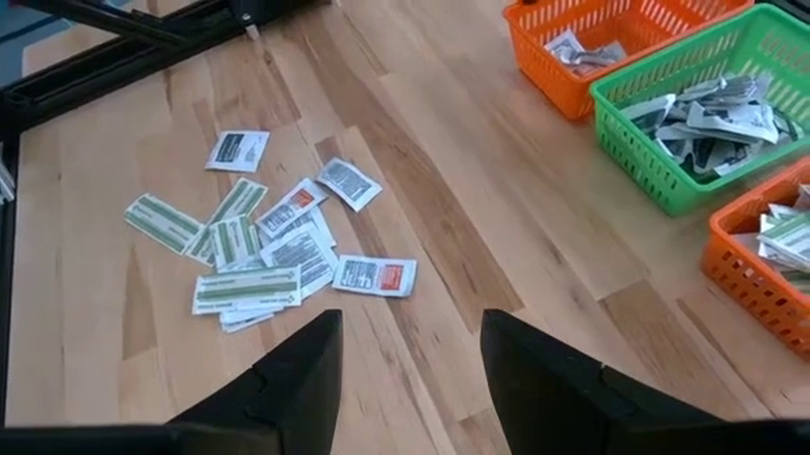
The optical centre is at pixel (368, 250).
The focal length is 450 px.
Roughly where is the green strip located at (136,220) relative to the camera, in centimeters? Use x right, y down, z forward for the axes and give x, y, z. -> (-23.0, -2.8, 42.6)
